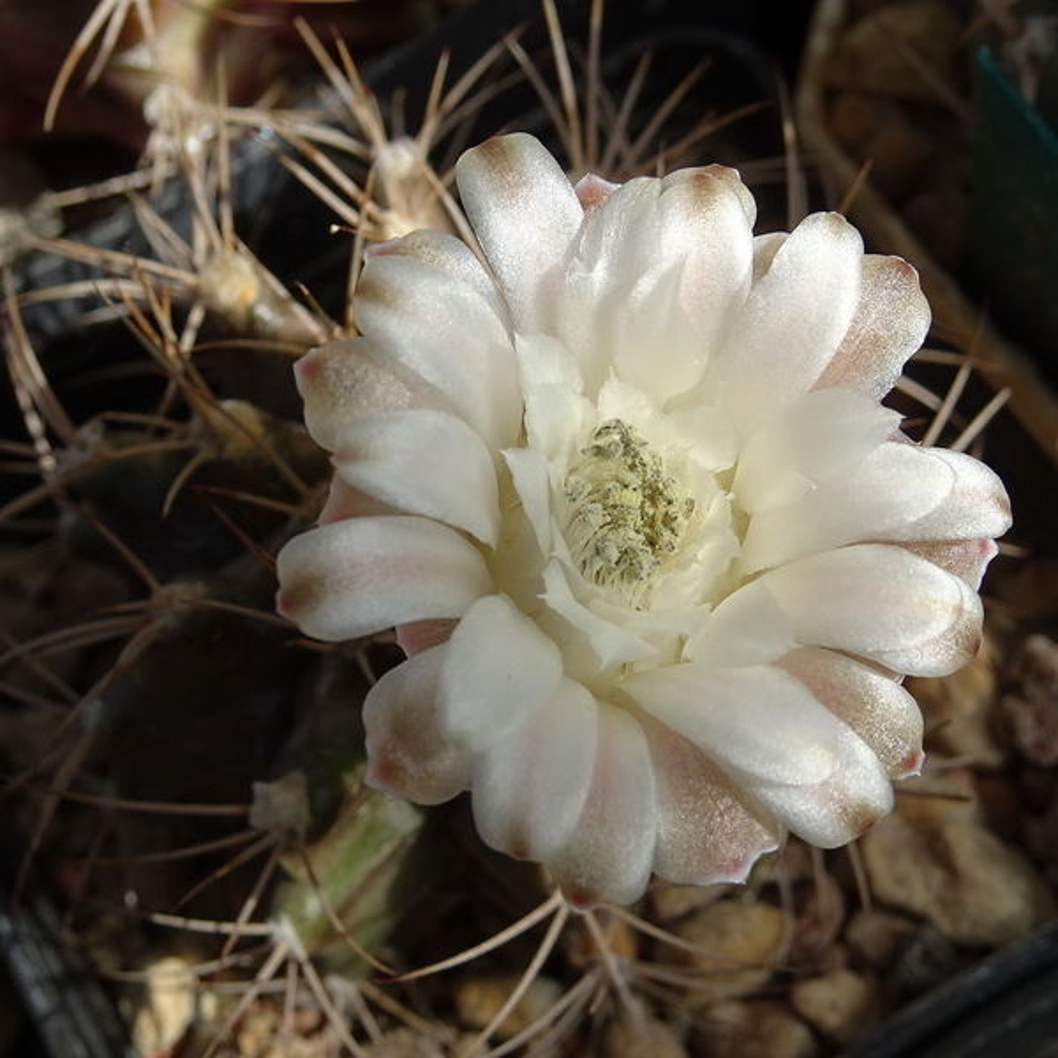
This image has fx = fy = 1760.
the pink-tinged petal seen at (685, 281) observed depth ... 10.4 cm
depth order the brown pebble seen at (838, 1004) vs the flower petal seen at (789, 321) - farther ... The brown pebble
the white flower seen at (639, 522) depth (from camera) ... 10.8 cm
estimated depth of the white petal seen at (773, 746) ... 9.4 cm
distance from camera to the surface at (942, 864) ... 14.9 cm
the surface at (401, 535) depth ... 9.6 cm
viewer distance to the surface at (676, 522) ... 10.9 cm
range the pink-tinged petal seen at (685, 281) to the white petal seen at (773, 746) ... 2.9 cm
